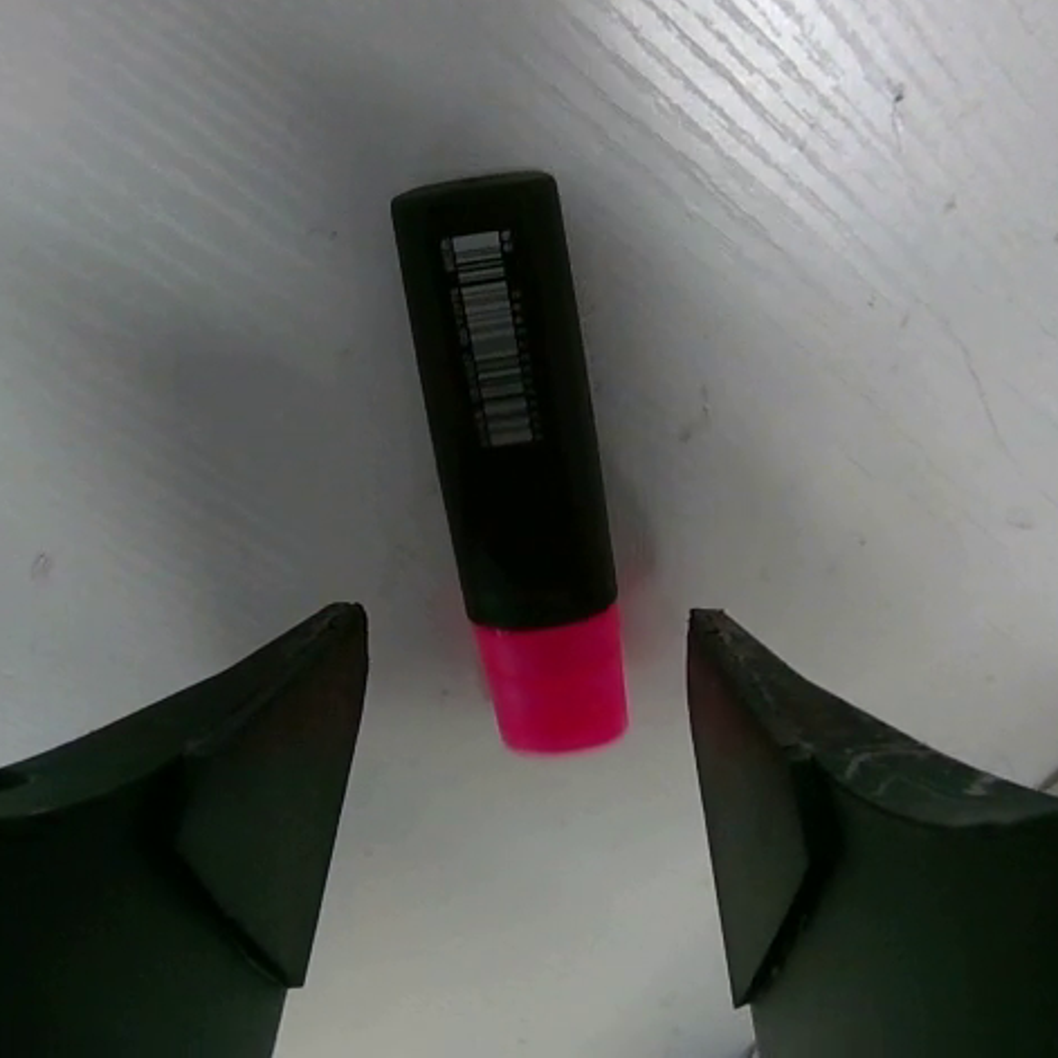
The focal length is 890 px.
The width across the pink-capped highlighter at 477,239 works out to 26 millimeters.
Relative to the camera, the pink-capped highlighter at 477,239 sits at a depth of 125 millimeters.
